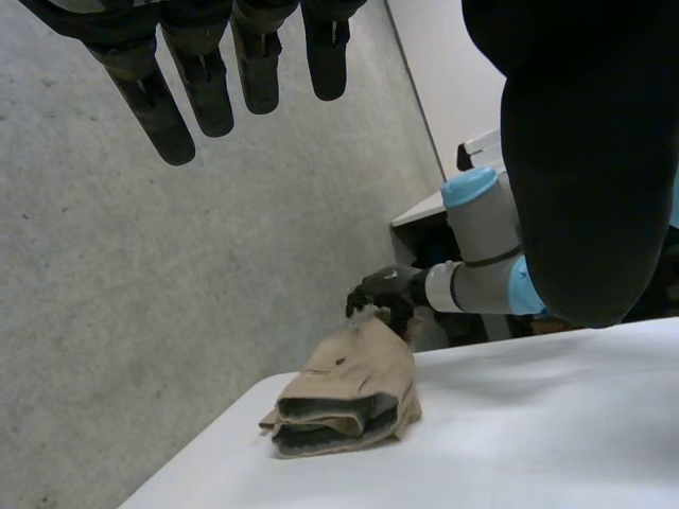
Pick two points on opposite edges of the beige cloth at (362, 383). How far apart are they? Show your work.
Actual size: about 19.1 cm
Opposite edges: (276, 404), (414, 371)
Apparent size = sqrt((414 - 276)^2 + (404 - 371)^2) = 142 px
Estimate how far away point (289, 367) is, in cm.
101.1
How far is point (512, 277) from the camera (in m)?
0.452
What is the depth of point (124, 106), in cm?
79.2
